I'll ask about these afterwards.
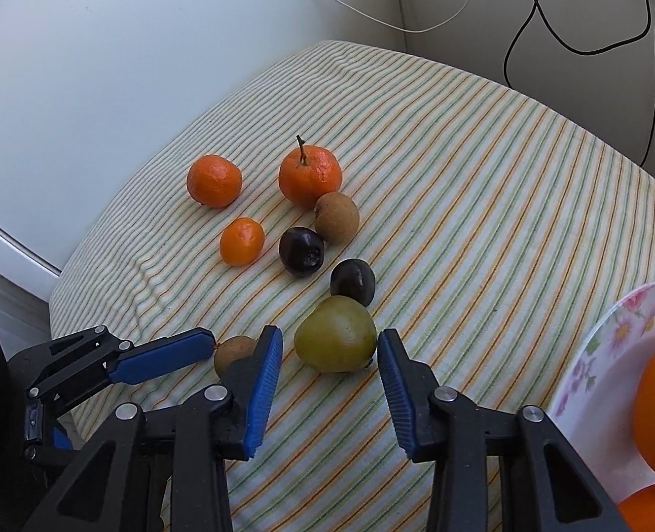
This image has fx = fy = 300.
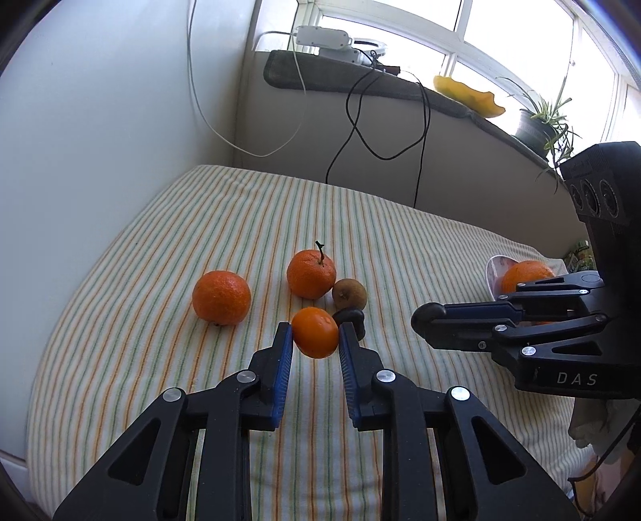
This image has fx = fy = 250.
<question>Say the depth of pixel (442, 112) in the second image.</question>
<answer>380 mm</answer>
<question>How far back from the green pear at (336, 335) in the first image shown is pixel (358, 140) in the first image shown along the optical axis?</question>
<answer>83 mm</answer>
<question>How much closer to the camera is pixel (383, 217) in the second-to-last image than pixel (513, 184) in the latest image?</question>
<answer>291 mm</answer>
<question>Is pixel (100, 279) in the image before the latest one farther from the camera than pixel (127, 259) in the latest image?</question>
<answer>yes</answer>
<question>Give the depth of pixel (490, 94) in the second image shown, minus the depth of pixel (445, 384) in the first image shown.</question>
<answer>199 mm</answer>
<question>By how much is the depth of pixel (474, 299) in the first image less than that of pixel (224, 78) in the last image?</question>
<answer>169 mm</answer>
